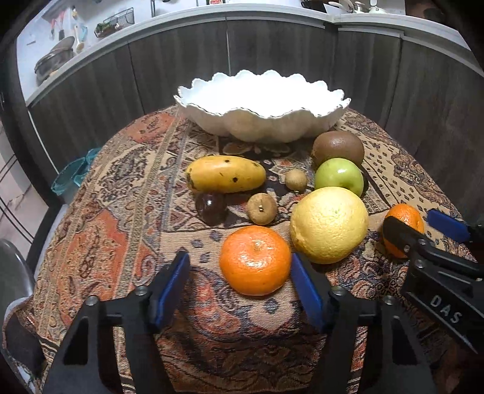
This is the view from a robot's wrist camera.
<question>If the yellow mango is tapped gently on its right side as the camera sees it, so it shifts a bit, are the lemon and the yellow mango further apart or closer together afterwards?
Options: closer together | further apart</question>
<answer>further apart</answer>
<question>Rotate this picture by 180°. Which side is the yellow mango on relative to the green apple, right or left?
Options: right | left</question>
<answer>right</answer>
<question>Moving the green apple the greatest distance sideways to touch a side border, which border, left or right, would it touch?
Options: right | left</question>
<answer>left</answer>
